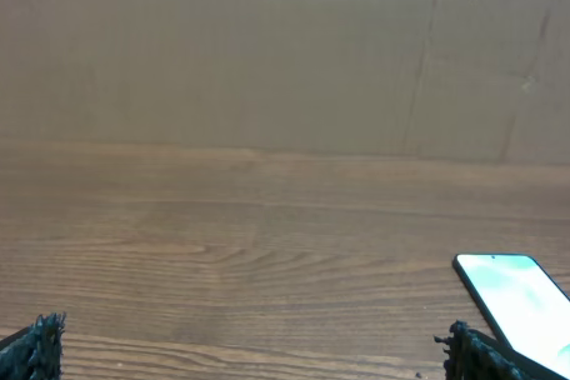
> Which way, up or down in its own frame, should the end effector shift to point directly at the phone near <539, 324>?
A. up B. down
B
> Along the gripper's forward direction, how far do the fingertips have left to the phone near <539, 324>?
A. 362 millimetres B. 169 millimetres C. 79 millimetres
B
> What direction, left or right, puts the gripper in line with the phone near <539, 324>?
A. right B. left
A
